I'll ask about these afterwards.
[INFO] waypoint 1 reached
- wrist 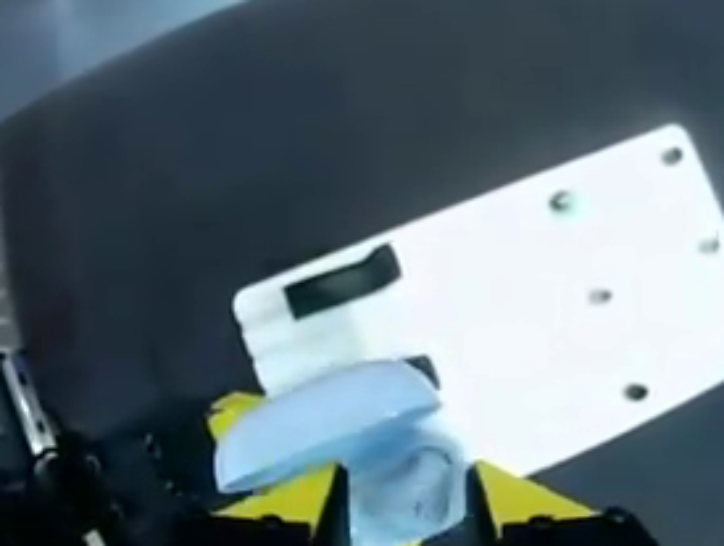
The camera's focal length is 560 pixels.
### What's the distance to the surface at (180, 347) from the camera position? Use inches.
The depth of the surface at (180, 347) is 12.9 inches.

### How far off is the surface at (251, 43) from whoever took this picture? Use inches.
The picture puts the surface at (251, 43) at a depth of 13.6 inches.

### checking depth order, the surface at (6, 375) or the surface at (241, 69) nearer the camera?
In the comparison between the surface at (6, 375) and the surface at (241, 69), the closer to the camera is the surface at (6, 375).

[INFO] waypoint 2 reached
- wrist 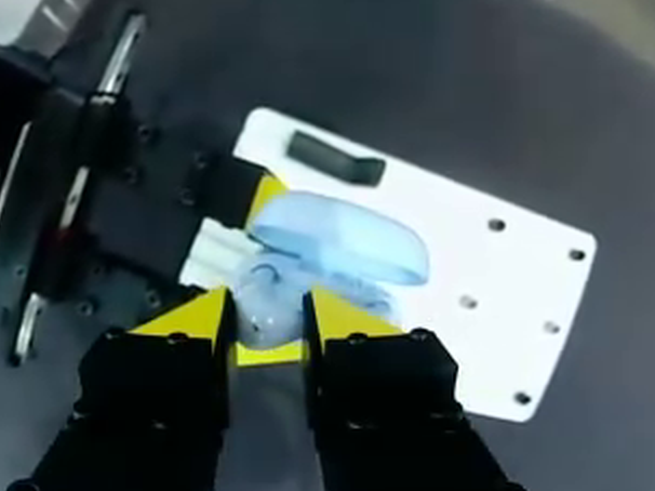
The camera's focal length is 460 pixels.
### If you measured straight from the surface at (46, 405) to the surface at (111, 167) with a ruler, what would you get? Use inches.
Between the surface at (46, 405) and the surface at (111, 167), the distance is 11.6 inches.

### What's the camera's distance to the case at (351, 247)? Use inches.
The distance between the camera and the case at (351, 247) comes out to 4.4 inches.

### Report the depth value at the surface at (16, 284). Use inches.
The surface at (16, 284) appears at a camera distance of 4.9 inches.

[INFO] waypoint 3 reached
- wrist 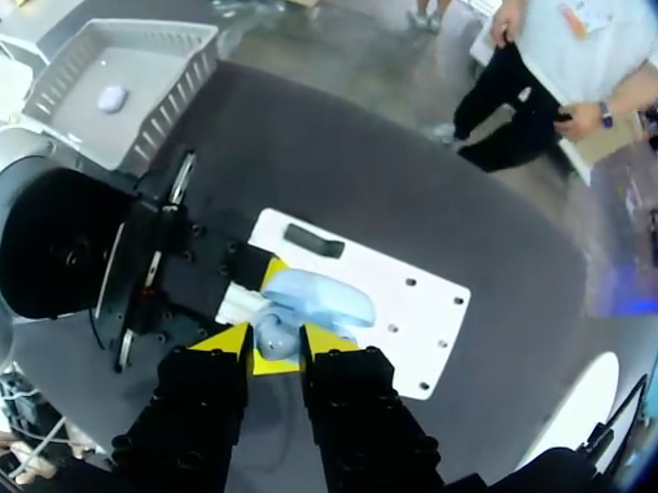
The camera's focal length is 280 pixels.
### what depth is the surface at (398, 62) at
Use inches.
The range from the camera to the surface at (398, 62) is 45.8 inches.

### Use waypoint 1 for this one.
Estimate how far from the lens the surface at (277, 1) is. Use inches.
The depth of the surface at (277, 1) is 13.6 inches.

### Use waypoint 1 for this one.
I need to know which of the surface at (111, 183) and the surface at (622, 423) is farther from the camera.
Of the surface at (111, 183) and the surface at (622, 423), the one sitting further away is the surface at (111, 183).

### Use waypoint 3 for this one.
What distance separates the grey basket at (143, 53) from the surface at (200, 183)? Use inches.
From the grey basket at (143, 53) to the surface at (200, 183) it is 12.2 inches.

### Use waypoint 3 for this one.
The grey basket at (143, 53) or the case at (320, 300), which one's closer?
Weighing the case at (320, 300) against the grey basket at (143, 53) for camera distance, the nearer is the case.

